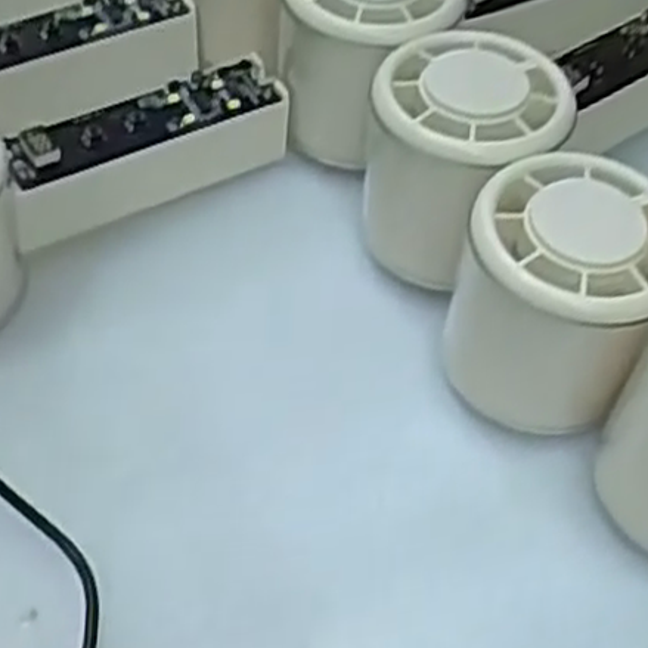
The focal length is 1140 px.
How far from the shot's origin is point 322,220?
0.378m

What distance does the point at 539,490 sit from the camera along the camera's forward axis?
317 mm

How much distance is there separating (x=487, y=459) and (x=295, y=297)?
0.078m

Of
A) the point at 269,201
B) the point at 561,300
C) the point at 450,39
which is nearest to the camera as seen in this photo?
the point at 561,300

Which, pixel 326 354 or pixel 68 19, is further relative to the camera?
pixel 68 19

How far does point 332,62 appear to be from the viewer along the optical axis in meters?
0.360

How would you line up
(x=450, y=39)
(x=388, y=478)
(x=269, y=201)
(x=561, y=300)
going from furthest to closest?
(x=269, y=201) → (x=450, y=39) → (x=388, y=478) → (x=561, y=300)

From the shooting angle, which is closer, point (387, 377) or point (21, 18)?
point (387, 377)

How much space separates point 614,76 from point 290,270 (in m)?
0.116

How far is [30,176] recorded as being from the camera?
0.345 m

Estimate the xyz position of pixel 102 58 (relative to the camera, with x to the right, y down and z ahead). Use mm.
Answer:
(-75, -90, 395)

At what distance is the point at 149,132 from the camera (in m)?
0.363

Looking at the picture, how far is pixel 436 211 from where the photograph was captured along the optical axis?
0.335 m

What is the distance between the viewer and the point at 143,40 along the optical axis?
398 mm

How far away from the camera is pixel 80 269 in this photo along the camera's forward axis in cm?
37.7

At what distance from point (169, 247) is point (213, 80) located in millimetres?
56

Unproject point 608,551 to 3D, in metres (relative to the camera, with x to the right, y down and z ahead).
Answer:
(0.076, 0.061, 0.303)

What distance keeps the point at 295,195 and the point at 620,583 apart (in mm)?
167

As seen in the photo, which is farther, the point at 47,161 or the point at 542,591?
the point at 47,161

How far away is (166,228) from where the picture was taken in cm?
38.4

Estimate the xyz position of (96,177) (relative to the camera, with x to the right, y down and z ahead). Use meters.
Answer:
(-0.069, -0.044, 0.352)

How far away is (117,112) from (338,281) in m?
0.089

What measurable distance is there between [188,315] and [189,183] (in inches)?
1.96
